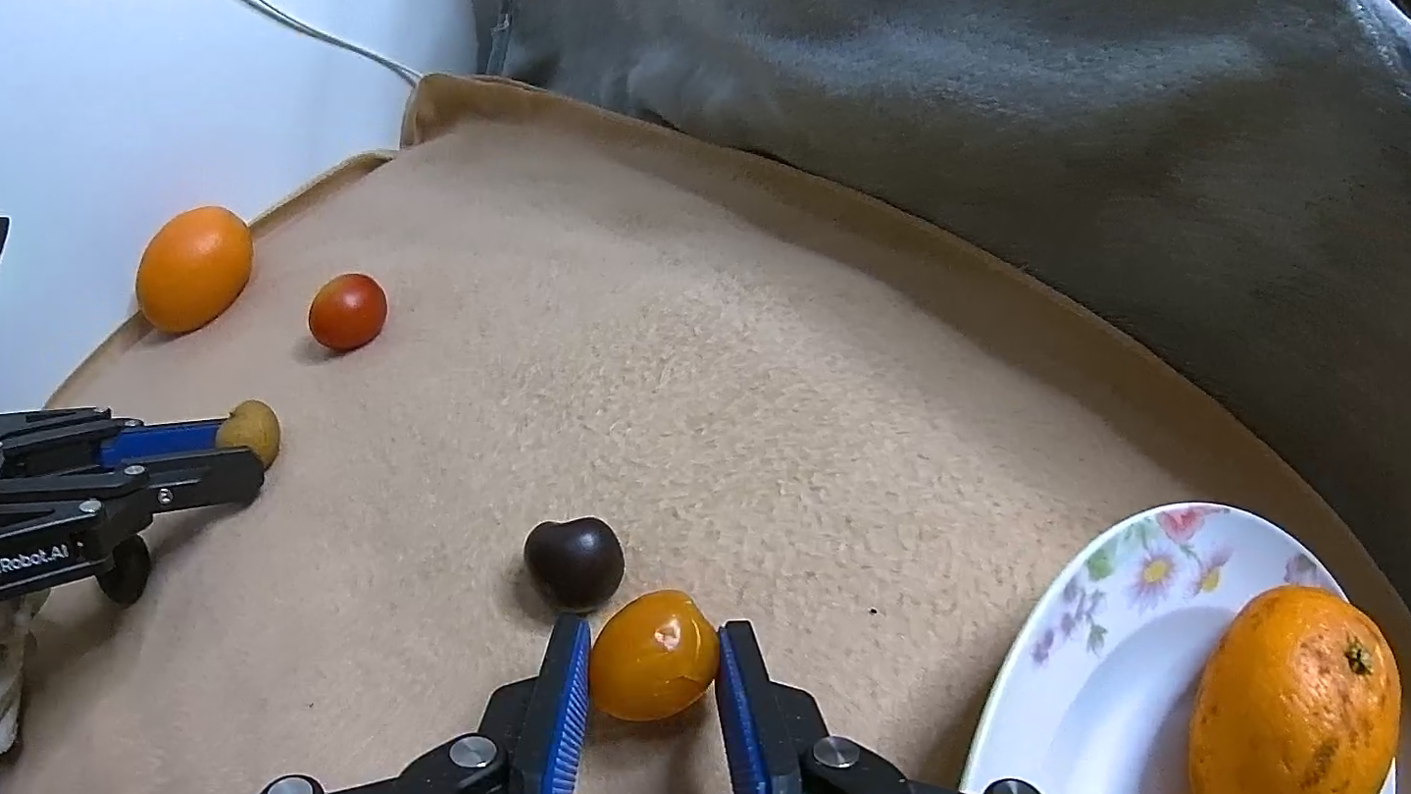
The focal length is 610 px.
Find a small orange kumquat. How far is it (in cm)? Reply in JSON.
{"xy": [654, 655], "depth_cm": 11.3}
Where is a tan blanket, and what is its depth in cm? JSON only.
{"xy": [739, 413], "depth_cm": 18.0}
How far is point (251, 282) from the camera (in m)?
0.271
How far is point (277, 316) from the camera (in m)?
0.246
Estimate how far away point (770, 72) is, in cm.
18.9
